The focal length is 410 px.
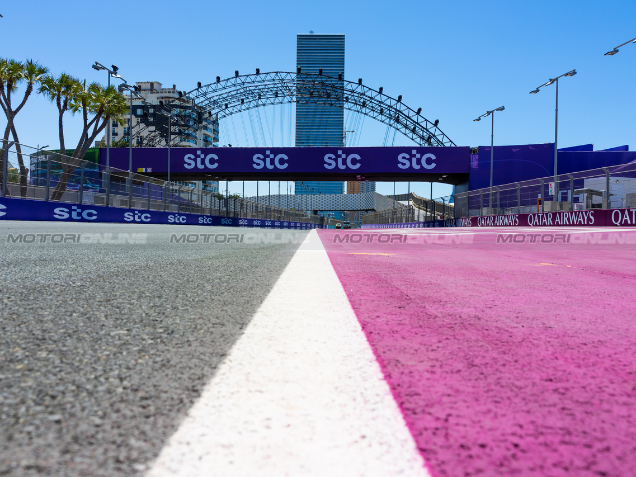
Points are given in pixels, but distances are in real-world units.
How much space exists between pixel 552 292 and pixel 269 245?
17.0 ft

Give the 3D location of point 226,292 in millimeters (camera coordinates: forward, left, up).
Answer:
(2079, 460, -270)

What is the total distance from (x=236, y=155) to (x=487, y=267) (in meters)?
38.4

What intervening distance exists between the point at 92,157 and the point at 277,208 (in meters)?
21.3

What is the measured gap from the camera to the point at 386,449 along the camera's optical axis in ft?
2.05

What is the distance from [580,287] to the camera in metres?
2.26

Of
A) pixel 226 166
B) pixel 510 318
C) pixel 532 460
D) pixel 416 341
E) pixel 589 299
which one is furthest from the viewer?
pixel 226 166

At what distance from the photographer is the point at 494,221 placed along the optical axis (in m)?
22.7

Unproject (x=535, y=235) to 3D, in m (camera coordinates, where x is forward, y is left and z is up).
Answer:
(8.79, -4.65, 0.07)

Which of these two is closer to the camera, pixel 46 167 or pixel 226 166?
pixel 46 167

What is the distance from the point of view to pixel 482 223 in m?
24.6

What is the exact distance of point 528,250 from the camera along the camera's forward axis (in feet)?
17.2

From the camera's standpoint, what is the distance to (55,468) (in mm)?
569

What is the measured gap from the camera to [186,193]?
2896 cm

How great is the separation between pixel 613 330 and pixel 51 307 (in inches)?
78.1

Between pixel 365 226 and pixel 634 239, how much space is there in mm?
68716

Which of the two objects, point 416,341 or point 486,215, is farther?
point 486,215

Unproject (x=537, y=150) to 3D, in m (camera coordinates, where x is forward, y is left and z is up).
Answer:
(37.07, -19.85, 7.93)

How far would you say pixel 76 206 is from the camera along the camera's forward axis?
51.5 ft

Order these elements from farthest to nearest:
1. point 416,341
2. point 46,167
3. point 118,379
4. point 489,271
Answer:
point 46,167 → point 489,271 → point 416,341 → point 118,379

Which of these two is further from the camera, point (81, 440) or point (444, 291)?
point (444, 291)

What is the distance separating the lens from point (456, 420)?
2.32ft

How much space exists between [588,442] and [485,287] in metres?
1.75
